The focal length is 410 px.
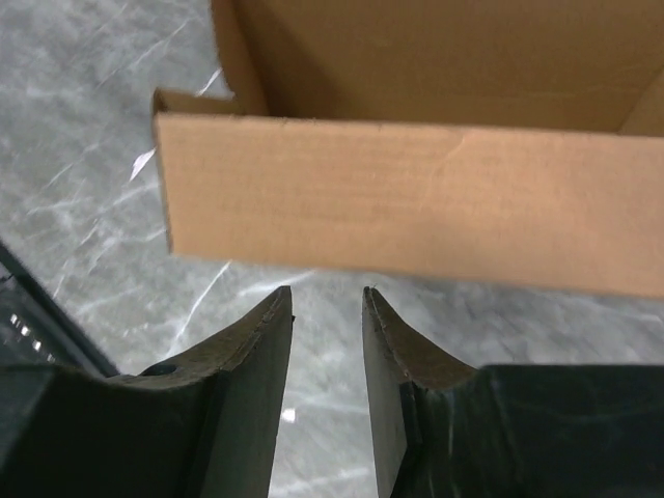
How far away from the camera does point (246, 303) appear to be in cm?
24.5

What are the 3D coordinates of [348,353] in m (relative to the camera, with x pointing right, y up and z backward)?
(0.005, -0.062, -0.238)

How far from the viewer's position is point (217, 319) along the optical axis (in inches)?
9.87

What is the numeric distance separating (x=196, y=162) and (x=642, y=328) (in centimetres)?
22.4

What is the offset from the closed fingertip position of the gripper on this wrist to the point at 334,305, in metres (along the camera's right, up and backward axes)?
(0.002, -0.015, -0.086)

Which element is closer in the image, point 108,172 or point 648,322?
point 648,322

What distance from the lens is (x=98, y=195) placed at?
25.4 centimetres

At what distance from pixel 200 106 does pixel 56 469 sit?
0.122 metres

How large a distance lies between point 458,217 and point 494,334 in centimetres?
13.1

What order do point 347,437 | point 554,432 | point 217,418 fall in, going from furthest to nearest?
point 347,437 > point 217,418 > point 554,432

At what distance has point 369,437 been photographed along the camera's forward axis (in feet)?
0.797

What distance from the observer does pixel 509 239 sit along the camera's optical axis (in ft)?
0.371

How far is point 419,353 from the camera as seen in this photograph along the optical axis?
87 mm

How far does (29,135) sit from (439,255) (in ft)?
0.905

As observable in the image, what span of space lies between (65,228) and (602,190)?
292 millimetres

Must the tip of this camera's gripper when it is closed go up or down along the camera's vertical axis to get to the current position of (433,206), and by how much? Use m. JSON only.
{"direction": "up", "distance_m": 0.029}

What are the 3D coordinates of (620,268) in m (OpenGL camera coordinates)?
(0.077, -0.006, -0.111)

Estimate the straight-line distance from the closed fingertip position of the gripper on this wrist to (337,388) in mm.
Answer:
114

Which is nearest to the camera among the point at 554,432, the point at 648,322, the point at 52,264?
the point at 554,432

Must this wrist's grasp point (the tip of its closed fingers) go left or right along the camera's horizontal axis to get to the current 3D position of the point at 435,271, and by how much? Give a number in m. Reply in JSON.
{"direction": "right", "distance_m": 0.033}

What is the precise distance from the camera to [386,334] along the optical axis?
0.097 meters

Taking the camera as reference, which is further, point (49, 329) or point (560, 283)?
point (49, 329)

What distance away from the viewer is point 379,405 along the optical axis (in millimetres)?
92

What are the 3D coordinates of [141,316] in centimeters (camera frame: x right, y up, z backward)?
(-12.7, -4.5, -26.1)

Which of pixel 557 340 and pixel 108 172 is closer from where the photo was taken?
pixel 557 340

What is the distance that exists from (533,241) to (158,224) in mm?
214

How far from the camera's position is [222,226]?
127 millimetres
